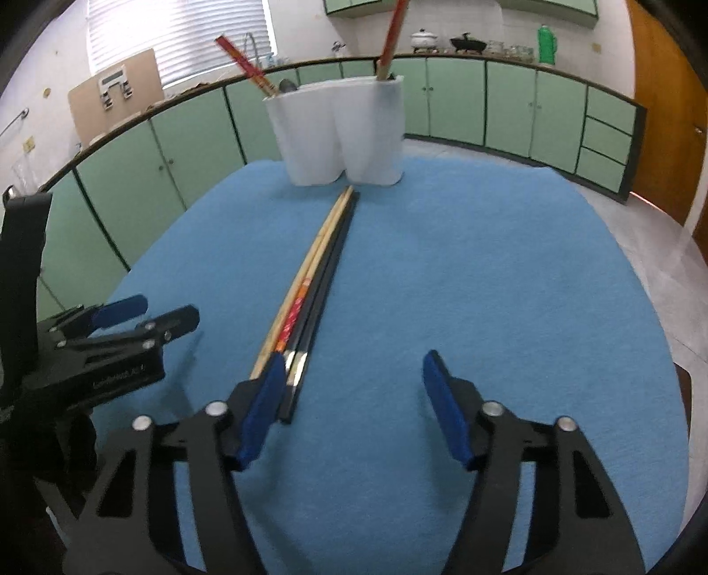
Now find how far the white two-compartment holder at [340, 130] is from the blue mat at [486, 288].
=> roughly 0.22 meters
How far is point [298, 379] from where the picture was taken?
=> roughly 0.14 meters
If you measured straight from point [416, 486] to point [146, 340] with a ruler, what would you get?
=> roughly 0.15 meters
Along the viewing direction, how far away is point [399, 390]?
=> roughly 0.13 meters
